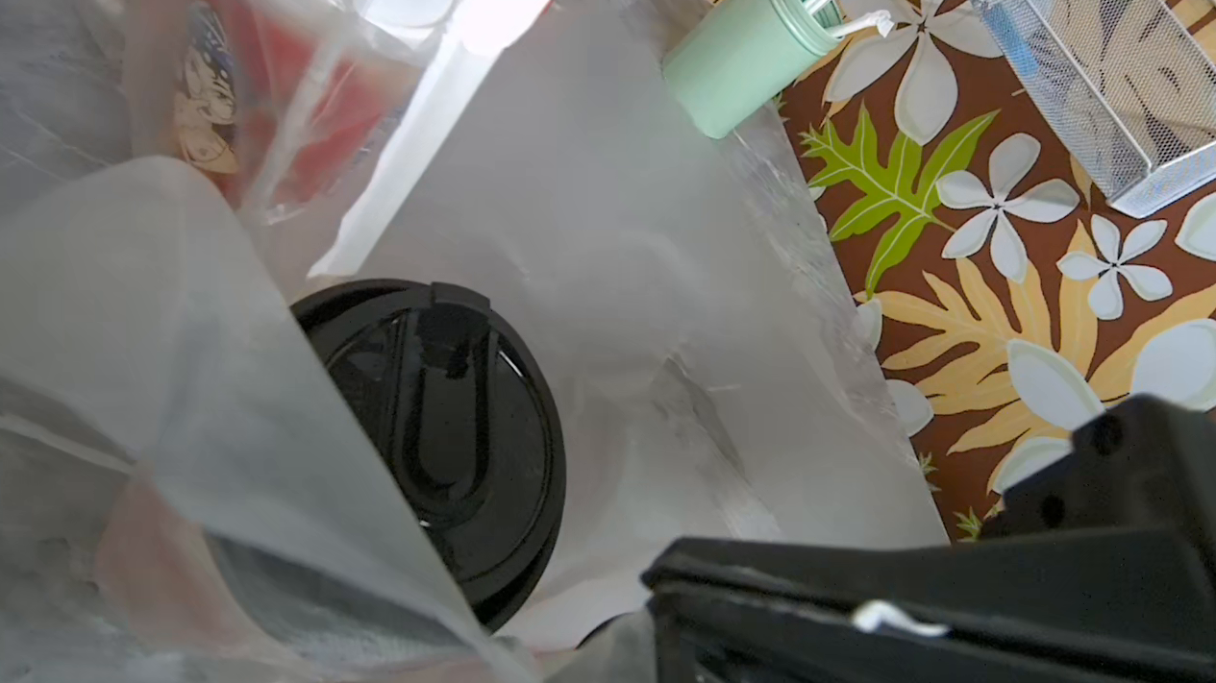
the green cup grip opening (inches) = 3.8
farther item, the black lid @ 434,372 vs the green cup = green cup
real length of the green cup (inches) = 5.9
